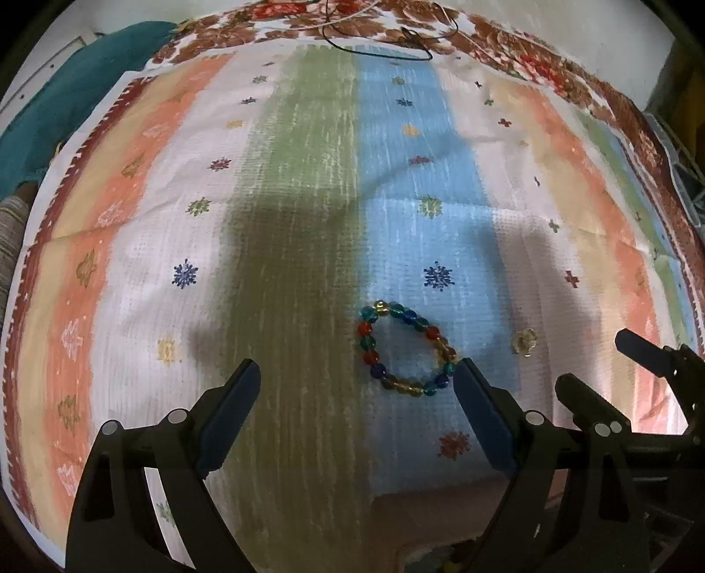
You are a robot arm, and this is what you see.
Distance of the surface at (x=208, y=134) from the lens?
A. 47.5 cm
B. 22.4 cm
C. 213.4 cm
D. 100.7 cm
B
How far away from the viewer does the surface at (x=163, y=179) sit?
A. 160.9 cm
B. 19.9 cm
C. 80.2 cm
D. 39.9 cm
B
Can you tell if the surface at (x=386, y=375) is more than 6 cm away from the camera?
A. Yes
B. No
A
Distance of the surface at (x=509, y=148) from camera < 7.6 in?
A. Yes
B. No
B
